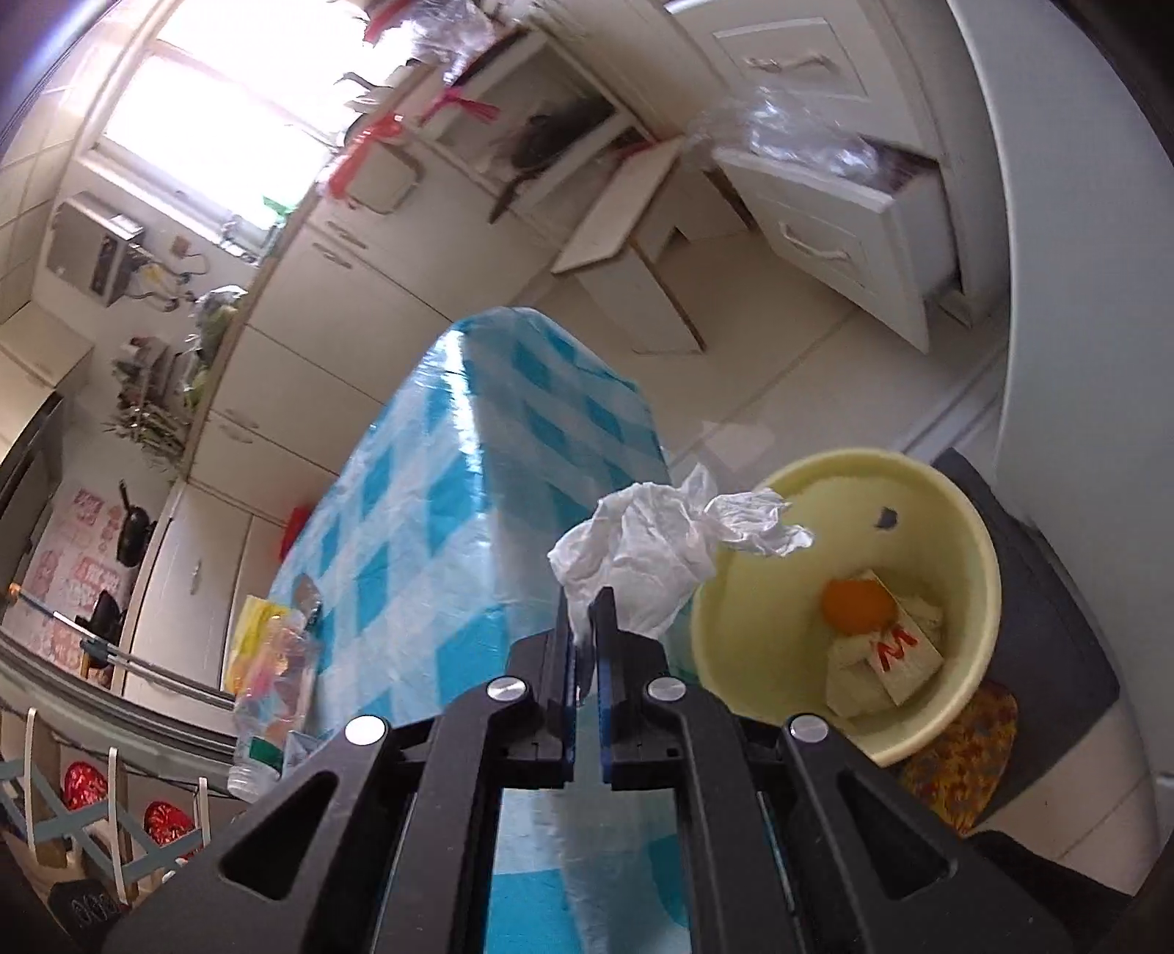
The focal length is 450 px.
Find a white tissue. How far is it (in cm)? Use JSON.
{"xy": [650, 541], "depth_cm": 12.7}
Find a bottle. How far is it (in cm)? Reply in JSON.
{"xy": [275, 693], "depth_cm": 24.5}
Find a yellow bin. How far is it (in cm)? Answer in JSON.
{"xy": [760, 630], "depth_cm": 34.0}
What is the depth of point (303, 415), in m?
1.284
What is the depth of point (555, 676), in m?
0.086
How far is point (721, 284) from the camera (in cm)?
80.4
